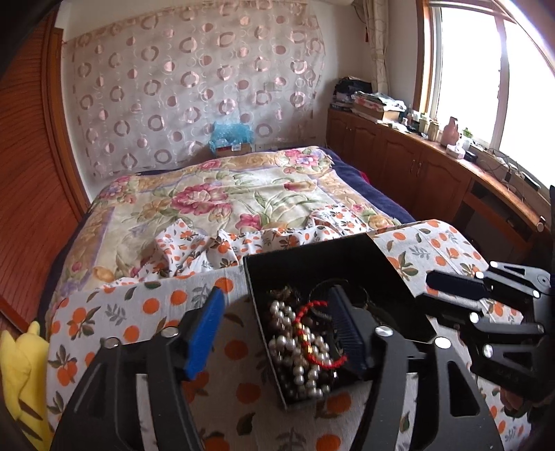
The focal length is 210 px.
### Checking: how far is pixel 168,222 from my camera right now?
75.7 cm.

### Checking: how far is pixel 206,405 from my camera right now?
12.9 cm.

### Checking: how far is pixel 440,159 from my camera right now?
94.3 cm.

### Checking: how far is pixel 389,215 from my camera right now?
81.4 cm.

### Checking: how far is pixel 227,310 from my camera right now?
20.1 cm.

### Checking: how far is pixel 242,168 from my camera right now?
111.5 cm.

